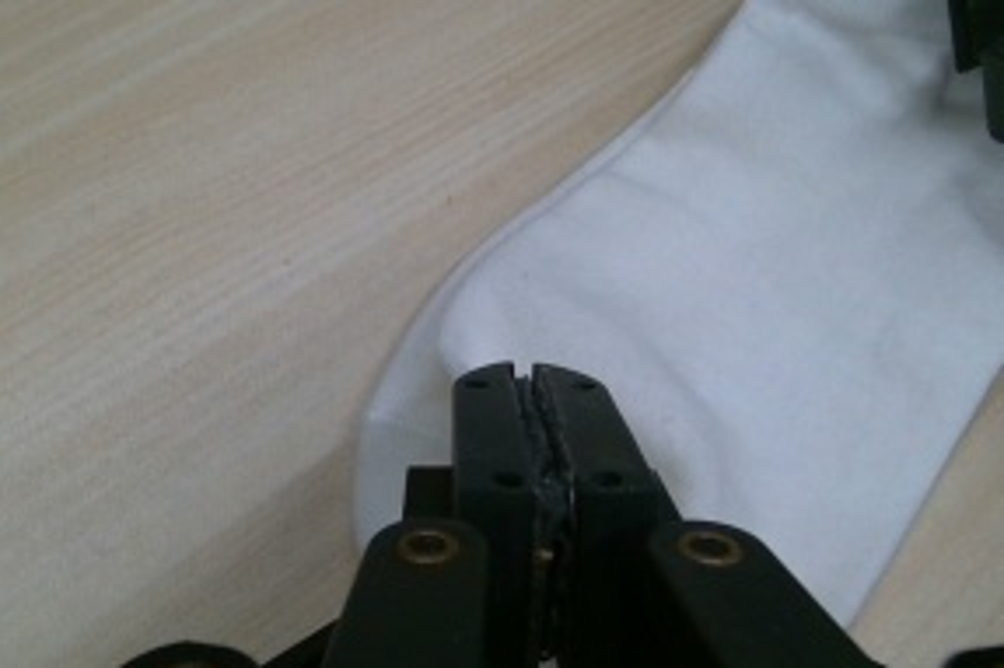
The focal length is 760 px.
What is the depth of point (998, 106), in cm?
13.2
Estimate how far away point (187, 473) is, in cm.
12.0
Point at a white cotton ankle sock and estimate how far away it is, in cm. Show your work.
Position in the image: (785, 267)
Edges: (557, 189), (942, 463)
Apparent size = √((942 − 557)² + (463 − 189)²) = 473 px
Real size ≈ 8.9 cm
Distance = focal length × real size / apparent size = 760 × 8.9 / 473 = 14.3 cm
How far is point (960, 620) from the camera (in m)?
0.130
